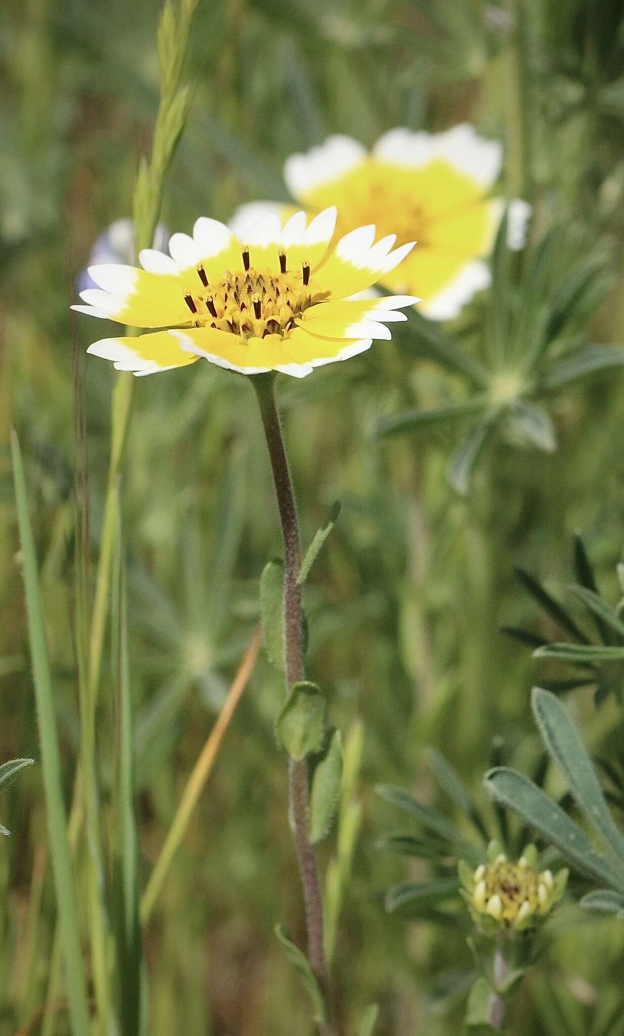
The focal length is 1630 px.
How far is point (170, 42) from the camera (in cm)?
16.9
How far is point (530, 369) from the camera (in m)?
0.243
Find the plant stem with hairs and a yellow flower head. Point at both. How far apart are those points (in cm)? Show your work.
Plant stem with hairs: at (294, 668), depth ≈ 16.1 cm
Yellow flower head: at (250, 297), depth ≈ 16.6 cm
Difference in the image plane ≈ 3.8 cm
Depth difference = 16.6 − 16.1 = 0.5 cm
Total distance = √(difference in the image plane² + depth difference²) = √(3.8² + 0.5²) = 3.8 cm
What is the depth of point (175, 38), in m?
0.168
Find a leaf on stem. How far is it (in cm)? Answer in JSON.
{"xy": [326, 788], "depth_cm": 16.6}
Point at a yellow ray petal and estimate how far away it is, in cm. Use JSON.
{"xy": [361, 309], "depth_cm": 16.1}
